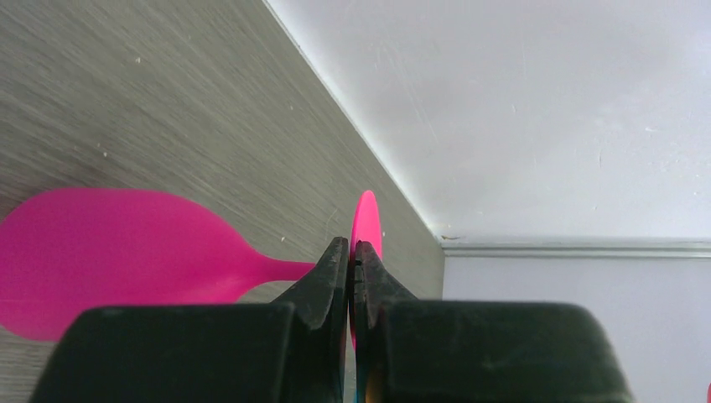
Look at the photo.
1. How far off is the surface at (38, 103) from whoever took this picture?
19.8 centimeters
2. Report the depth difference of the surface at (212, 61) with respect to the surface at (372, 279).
20.7 centimeters
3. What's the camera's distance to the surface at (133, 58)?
24.6 centimeters
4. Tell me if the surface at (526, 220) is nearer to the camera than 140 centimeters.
yes
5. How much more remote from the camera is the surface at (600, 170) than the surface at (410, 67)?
13.3 centimeters
